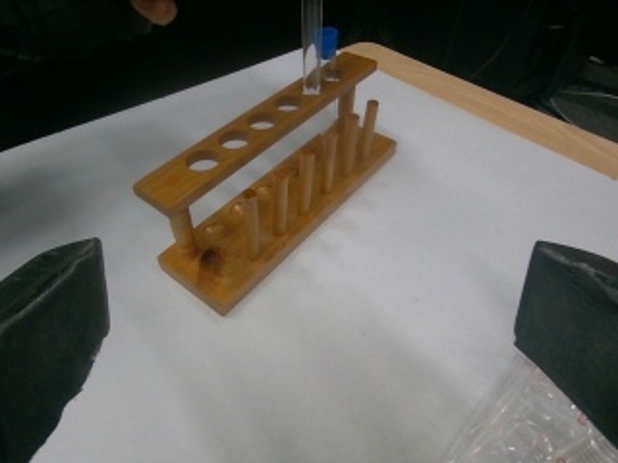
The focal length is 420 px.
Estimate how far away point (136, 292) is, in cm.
30.5
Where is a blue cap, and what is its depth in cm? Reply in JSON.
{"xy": [327, 37], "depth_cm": 31.7}
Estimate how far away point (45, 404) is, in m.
0.07
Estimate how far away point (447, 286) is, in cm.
29.8
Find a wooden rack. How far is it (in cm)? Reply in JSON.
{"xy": [226, 251], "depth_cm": 30.9}
